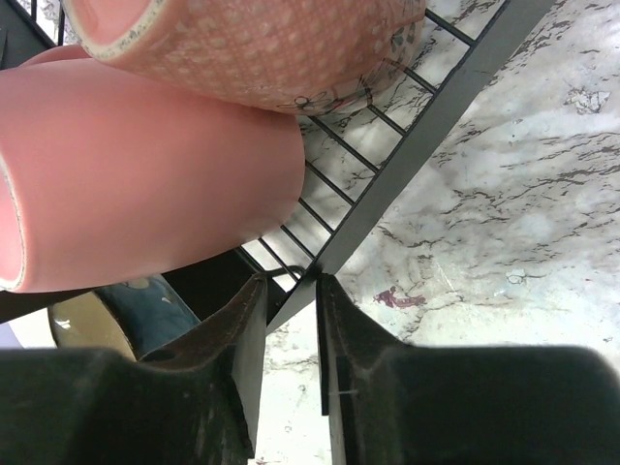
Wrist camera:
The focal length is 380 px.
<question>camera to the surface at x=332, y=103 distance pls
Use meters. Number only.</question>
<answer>0.123</answer>
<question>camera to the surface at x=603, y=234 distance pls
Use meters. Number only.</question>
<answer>0.134</answer>
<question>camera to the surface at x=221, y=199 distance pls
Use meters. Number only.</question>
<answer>0.131</answer>
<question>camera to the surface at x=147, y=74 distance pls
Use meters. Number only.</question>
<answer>0.086</answer>
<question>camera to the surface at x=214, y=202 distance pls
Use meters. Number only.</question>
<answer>0.129</answer>
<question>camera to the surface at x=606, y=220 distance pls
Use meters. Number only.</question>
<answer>0.133</answer>
